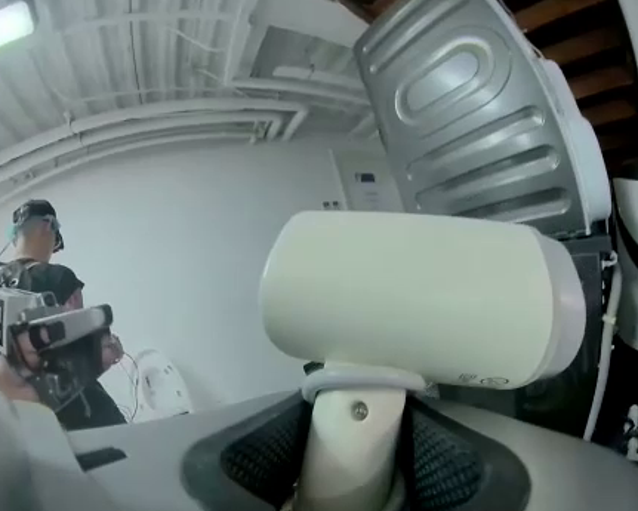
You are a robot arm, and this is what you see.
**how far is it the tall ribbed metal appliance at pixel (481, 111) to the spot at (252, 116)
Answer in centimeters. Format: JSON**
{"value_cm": 187.8}

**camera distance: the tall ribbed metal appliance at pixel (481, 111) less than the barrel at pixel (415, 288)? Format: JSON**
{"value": false}

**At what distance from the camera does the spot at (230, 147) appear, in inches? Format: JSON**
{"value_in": 79.0}

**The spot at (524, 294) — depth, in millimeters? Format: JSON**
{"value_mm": 52}

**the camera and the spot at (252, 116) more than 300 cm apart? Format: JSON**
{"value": false}

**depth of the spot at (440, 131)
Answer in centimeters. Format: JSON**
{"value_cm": 51.2}

